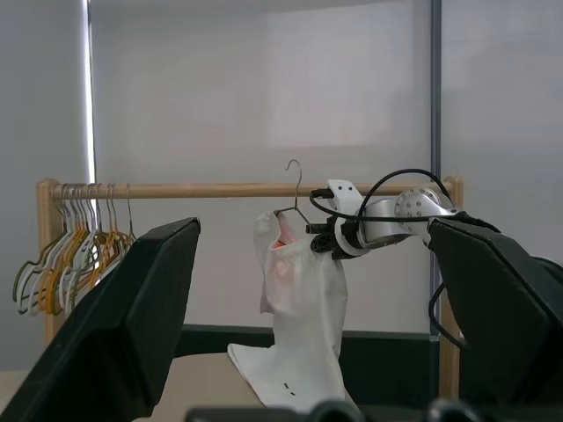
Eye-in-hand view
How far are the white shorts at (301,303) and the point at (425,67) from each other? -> around 944 mm
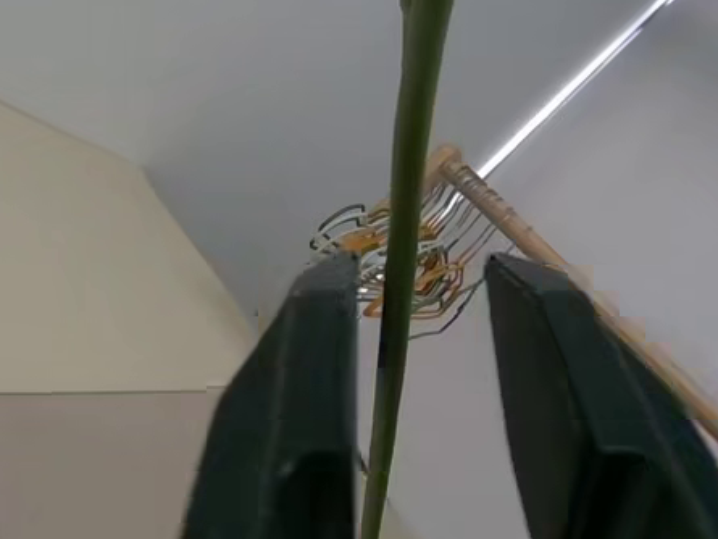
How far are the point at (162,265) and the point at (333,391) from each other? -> around 694 mm
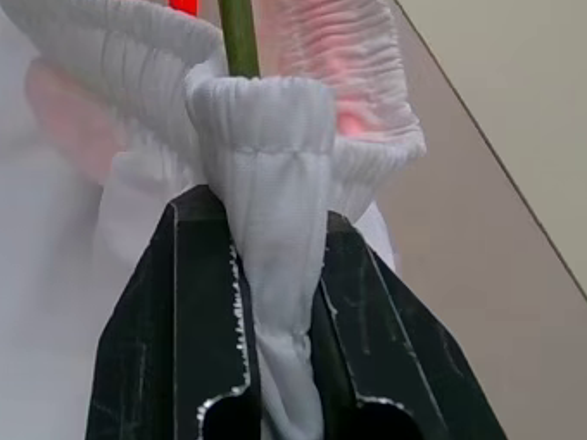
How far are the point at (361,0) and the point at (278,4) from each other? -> around 17 mm
